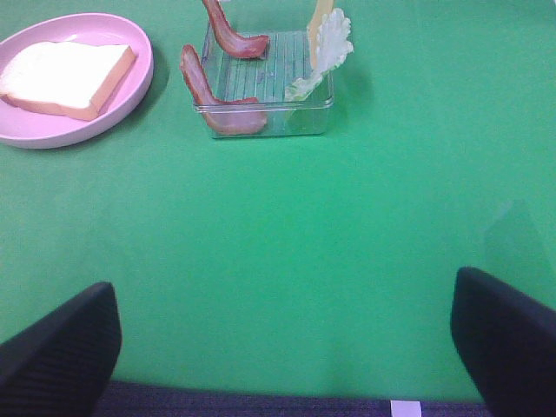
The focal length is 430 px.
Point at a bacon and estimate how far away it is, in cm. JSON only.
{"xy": [240, 47], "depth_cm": 50.9}
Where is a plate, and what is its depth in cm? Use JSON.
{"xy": [23, 129], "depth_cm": 46.2}
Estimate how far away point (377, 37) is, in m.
0.51
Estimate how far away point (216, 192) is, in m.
0.41
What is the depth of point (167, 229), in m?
0.39
